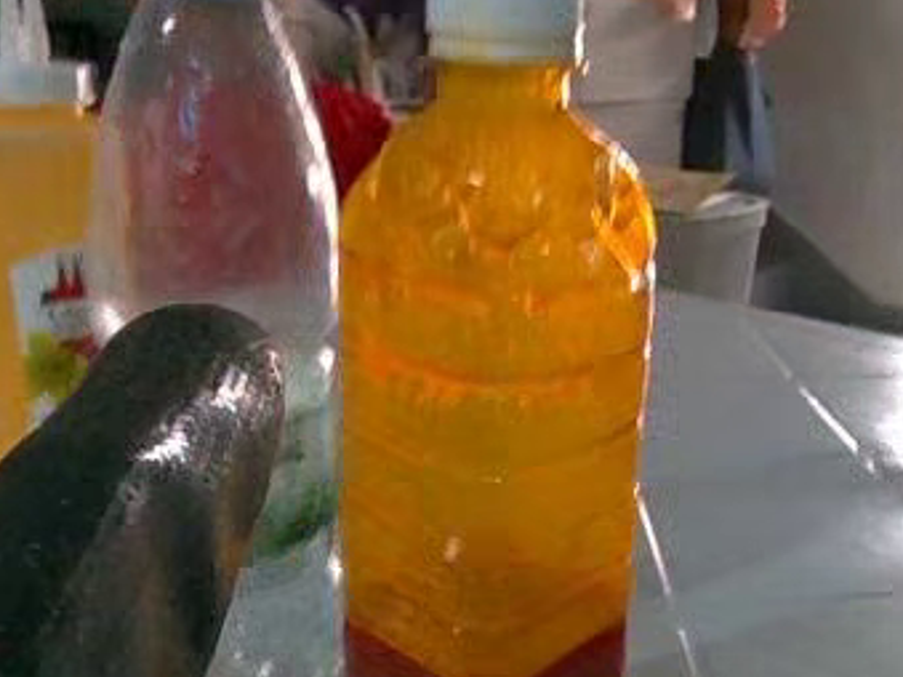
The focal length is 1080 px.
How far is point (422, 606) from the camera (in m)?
0.203
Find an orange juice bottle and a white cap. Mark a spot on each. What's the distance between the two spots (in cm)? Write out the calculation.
Orange juice bottle: at (499, 233), depth ≈ 18.3 cm
White cap: at (504, 9), depth ≈ 18.3 cm
Offset in the image plane ≈ 3.8 cm
Depth offset = 18.3 - 18.3 = 0.0 cm
Total distance = sqrt(offset in the image plane^2 + depth offset^2) = sqrt(3.8^2 + 0.0^2) = 3.8 cm
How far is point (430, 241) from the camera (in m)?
0.186
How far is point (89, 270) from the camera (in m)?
0.252
